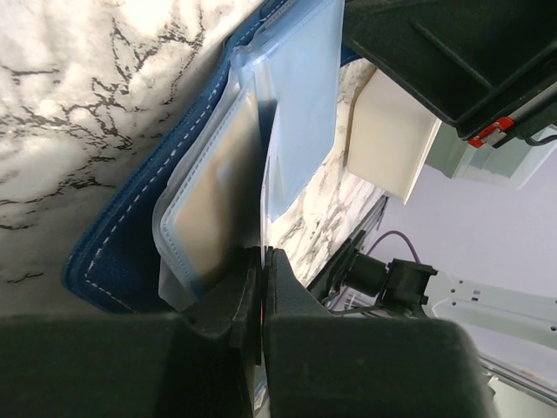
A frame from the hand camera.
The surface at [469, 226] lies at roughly 76.2 cm from the camera.
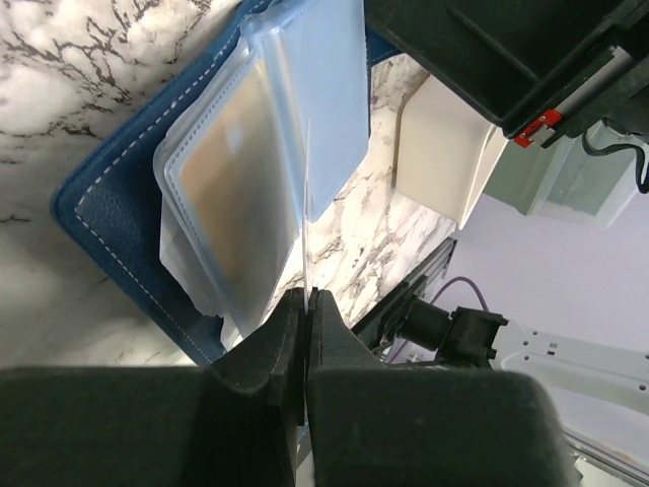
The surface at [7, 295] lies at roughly 9.4 cm from the camera.
